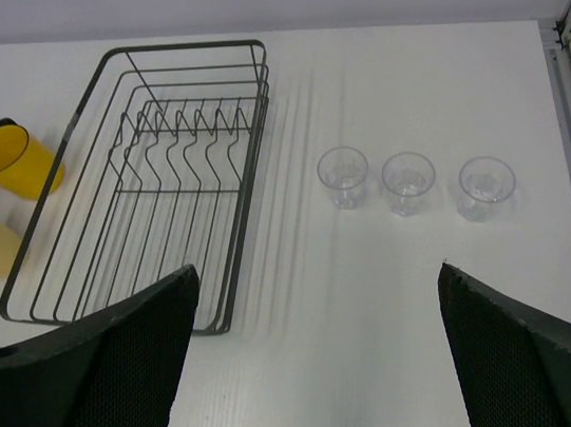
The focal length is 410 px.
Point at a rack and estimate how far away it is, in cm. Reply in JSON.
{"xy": [162, 139], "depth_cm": 65.4}
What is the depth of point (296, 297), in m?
0.52
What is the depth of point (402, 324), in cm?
48.5
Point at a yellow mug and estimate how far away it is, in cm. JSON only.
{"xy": [19, 162], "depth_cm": 57.3}
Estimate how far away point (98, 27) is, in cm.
78.8
